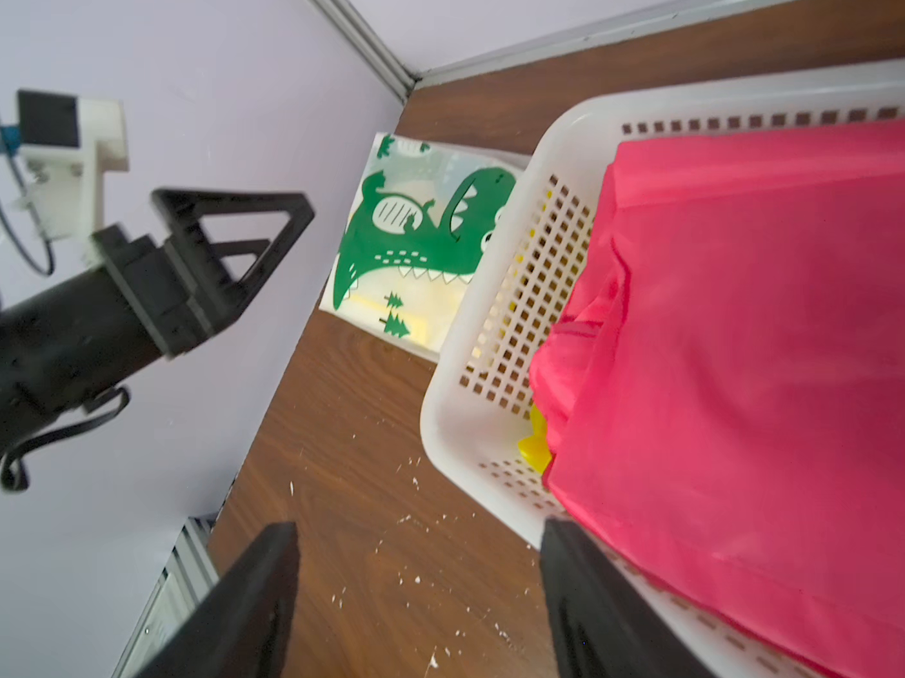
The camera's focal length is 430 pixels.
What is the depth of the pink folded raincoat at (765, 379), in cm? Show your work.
True size ≈ 21.8 cm
Edges: (765, 131), (765, 639)
Apparent size = 639 - 131 = 508 px
Depth = focal length × true size / apparent size = 430 × 21.8 / 508 = 18.5 cm
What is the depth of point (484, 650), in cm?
31.7
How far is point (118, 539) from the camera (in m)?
0.60
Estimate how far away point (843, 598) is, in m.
0.16
